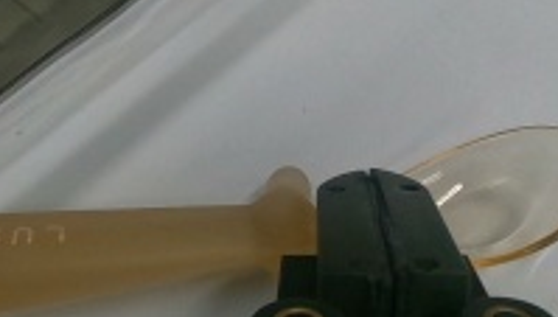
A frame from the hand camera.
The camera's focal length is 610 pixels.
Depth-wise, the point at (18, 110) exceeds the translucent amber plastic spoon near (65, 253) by 3 centimeters.
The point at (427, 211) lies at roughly 9 centimeters from the camera.
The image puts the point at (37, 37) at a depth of 14 centimeters.
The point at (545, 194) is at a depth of 12 centimeters.
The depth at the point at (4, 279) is 11 centimeters.
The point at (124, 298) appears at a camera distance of 12 centimeters.
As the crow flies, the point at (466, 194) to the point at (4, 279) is 9 centimeters.
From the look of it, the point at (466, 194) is 12 centimeters from the camera.
